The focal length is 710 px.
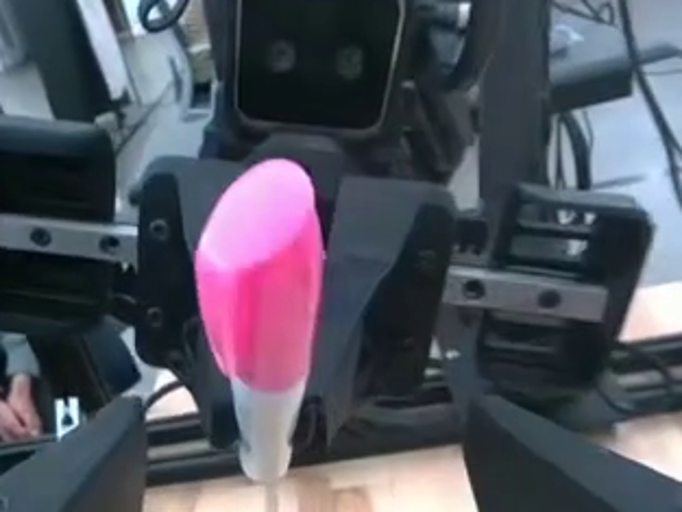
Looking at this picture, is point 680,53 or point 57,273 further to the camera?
point 680,53

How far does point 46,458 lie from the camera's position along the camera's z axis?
0.256 ft

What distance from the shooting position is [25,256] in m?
0.197

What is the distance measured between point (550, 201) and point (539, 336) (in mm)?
41

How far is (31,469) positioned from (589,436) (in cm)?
55.4

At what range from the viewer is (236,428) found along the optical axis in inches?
4.82

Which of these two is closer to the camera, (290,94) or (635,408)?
(290,94)

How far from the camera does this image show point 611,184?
292.9cm

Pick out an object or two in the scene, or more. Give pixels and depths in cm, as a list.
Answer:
- pink cap [258, 273]: 7.8 cm

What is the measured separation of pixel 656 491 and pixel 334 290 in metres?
0.089

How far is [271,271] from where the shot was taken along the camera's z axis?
7.8 centimetres

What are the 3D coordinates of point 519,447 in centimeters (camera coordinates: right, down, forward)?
(2.2, 2.4, 9.1)

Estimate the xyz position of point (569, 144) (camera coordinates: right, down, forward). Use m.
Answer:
(0.410, -0.202, 1.385)

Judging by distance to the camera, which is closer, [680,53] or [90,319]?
[90,319]

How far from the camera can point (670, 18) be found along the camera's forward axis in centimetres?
439.8

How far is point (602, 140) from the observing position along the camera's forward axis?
10.891 ft

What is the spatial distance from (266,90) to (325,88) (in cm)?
1.7

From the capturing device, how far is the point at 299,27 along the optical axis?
7.61 inches
